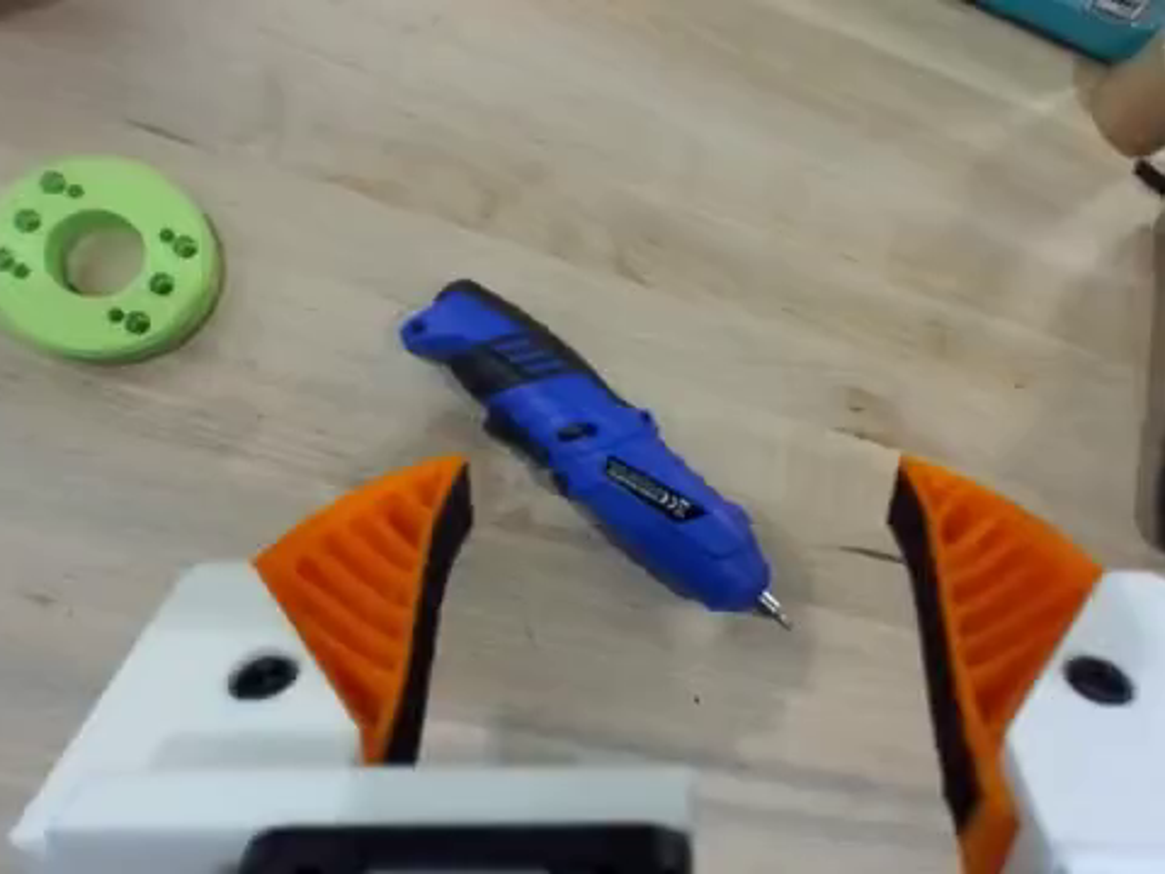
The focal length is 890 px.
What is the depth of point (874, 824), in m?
0.440
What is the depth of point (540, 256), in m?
0.436
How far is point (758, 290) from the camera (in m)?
0.463
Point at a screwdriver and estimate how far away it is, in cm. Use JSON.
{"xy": [586, 450], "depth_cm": 38.5}
